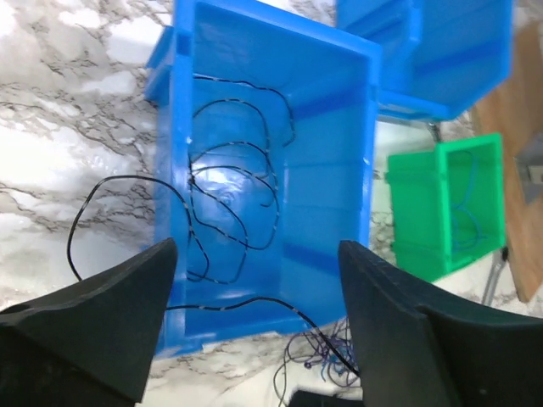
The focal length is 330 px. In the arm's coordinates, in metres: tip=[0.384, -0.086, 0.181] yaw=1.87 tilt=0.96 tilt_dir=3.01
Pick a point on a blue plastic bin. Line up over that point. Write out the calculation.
Blue plastic bin: pixel (308, 71)
Where the gripper would land: (172, 224)
Gap right in the picture ≈ 0.097 m
Gap up in the picture ≈ 0.127 m
Picture right, in the arm's axes = (cos(yaw), sin(yaw)) = (cos(1.87), sin(1.87)) = (-0.295, 0.956)
Picture up, in the arm's axes = (-sin(yaw), cos(yaw)) = (-0.956, -0.295)
Move = gap right × picture right + gap up × picture up = 0.097 × (-0.295, 0.956) + 0.127 × (-0.956, -0.295) = (-0.150, 0.055) m
New position = tip + move = (0.384, -0.086) + (-0.150, 0.055) = (0.234, -0.031) m
Distance to move = √((-0.150)² + 0.055²) = 0.160 m
Lined up to begin with (within 0.02 m)? 0.160 ≥ 0.02, so no
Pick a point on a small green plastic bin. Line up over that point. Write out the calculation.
Small green plastic bin: pixel (470, 222)
Where the gripper would land: (172, 224)
Gap right in the picture ≈ 0.379 m
Gap up in the picture ≈ -0.011 m
Picture right, in the arm's axes = (cos(yaw), sin(yaw)) = (cos(1.87), sin(1.87)) = (-0.295, 0.956)
Picture up, in the arm's axes = (-sin(yaw), cos(yaw)) = (-0.956, -0.295)
Move = gap right × picture right + gap up × picture up = 0.379 × (-0.295, 0.956) + (-0.011) × (-0.956, -0.295) = (-0.101, 0.366) m
New position = tip + move = (0.384, -0.086) + (-0.101, 0.366) = (0.283, 0.280) m
Distance to move = √((-0.101)² + 0.366²) = 0.380 m
Lined up to begin with (within 0.02 m)? 0.380 ≥ 0.02, so no
